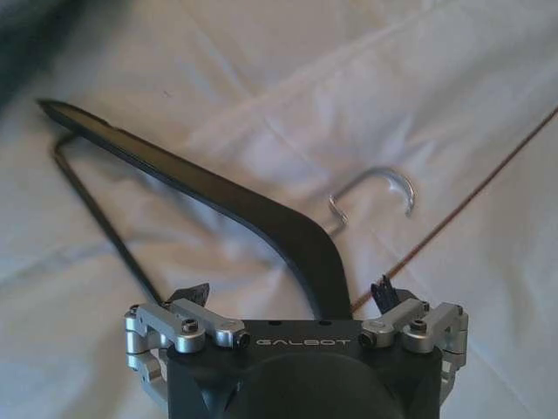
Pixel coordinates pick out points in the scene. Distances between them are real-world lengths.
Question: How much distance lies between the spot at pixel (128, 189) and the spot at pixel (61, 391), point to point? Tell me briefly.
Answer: It comes to 0.144m.

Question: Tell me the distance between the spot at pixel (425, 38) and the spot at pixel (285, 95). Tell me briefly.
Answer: Around 0.178m, point to point.

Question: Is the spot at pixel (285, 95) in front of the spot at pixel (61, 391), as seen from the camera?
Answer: No.

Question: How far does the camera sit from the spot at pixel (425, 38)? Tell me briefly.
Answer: I'd say 0.365m.

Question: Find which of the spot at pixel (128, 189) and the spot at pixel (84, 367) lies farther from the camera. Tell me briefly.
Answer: Looks like the spot at pixel (128, 189).

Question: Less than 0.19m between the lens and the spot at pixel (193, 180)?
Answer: No.

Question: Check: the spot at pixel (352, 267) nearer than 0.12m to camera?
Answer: No.

